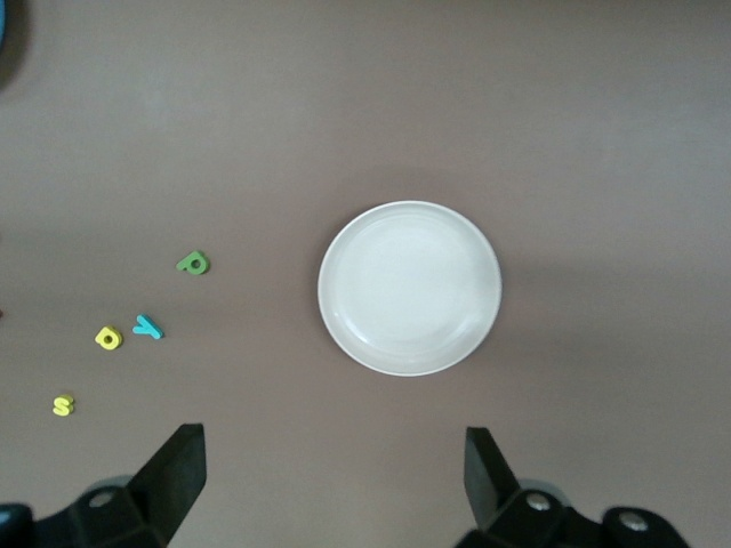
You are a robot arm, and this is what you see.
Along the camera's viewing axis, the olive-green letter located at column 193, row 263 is 507 millimetres out.
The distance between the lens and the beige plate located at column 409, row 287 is 502 millimetres.
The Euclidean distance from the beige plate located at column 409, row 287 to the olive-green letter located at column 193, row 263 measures 249 millimetres.
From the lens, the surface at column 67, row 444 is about 566 millimetres away.
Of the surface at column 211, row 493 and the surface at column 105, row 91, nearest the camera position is the surface at column 105, row 91.
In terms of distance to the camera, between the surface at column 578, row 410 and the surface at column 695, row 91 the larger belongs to the surface at column 578, row 410.
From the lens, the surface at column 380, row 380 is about 533 millimetres away.
